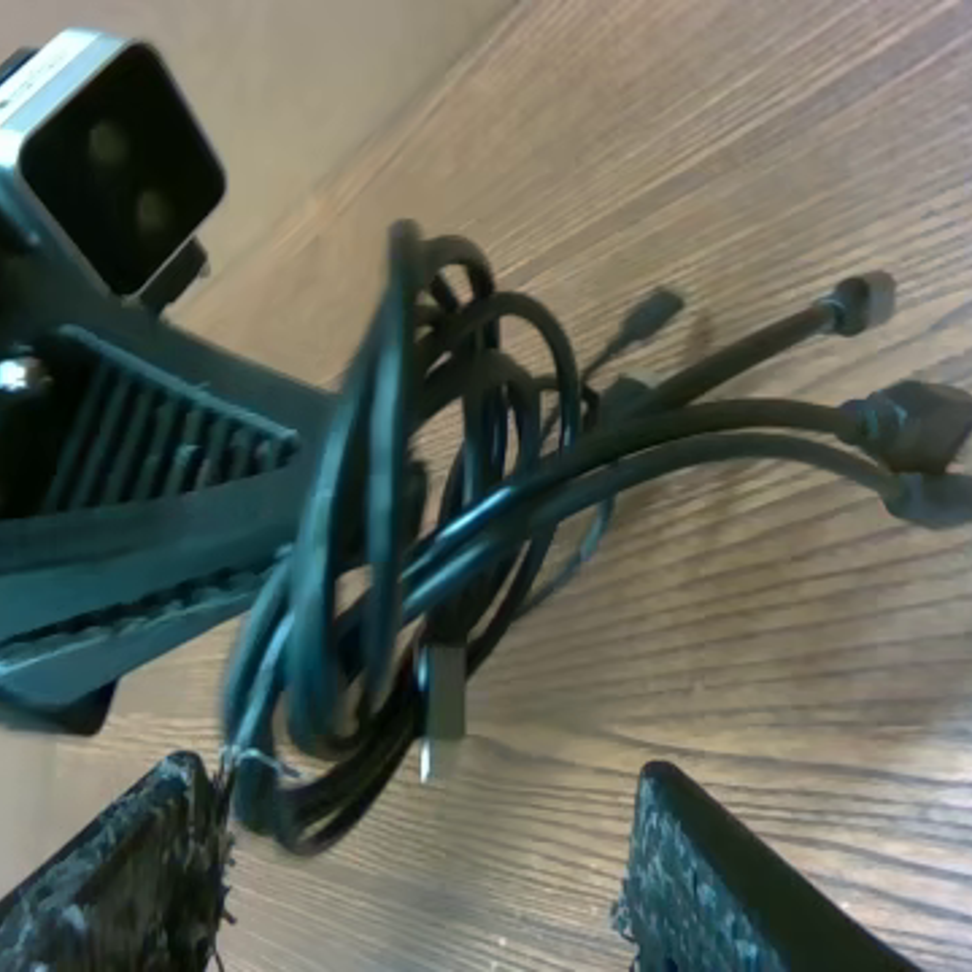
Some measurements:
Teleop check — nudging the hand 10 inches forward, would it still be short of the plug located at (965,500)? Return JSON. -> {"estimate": false}
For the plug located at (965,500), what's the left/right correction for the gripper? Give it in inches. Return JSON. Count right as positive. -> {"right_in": 5.6}
